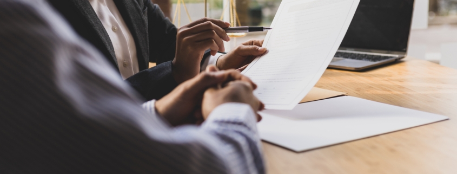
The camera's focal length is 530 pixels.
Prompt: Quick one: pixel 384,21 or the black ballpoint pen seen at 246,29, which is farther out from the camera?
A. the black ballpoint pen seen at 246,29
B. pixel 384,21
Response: B

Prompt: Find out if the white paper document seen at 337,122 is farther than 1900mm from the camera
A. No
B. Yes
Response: A

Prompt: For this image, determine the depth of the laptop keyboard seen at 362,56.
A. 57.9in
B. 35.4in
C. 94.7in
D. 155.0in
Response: A

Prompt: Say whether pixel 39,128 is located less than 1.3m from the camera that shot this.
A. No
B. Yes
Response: B

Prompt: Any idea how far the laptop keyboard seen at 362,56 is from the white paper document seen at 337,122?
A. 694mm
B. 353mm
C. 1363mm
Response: A

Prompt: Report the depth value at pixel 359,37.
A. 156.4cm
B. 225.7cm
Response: A

